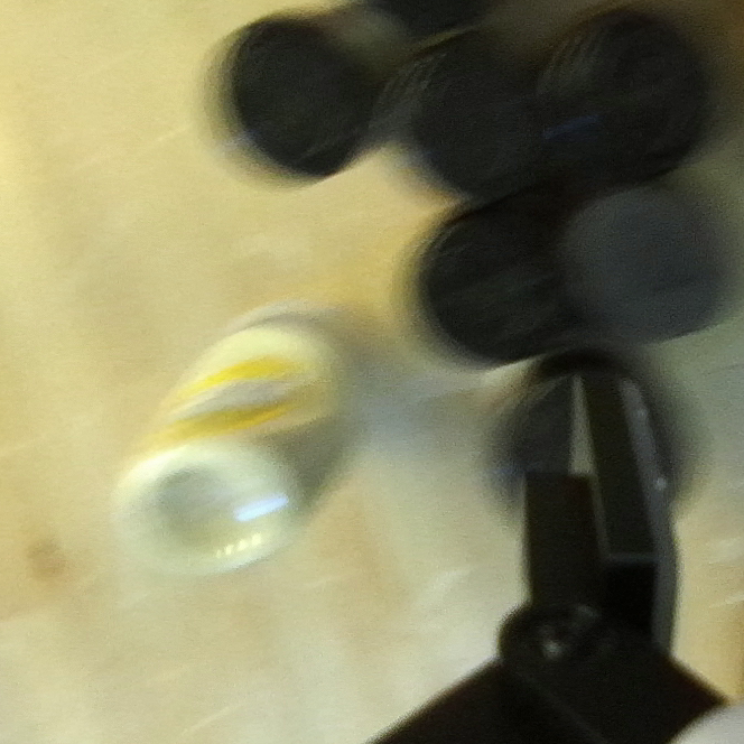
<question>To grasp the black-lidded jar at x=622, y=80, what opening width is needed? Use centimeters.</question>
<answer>My estimate is 4.4 cm.</answer>
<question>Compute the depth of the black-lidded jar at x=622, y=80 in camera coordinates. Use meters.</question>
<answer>0.304 m or so.</answer>
